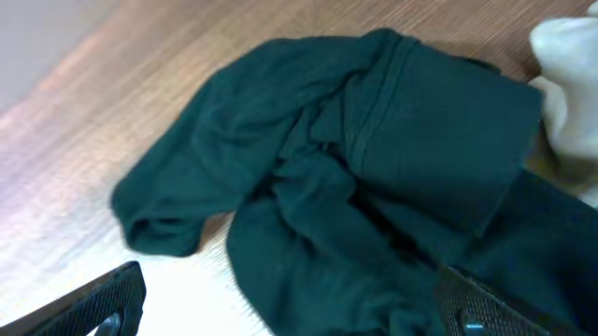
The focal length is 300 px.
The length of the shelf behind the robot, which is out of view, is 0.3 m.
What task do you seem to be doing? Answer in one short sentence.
I seem to be about to pick up or fold some fabric on a wooden surface.
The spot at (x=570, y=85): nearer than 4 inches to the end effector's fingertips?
no
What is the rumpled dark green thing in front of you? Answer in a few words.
A piece of cloth.
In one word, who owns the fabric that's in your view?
Unknown
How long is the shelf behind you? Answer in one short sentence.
The shelf behind me is 0.3 m long.
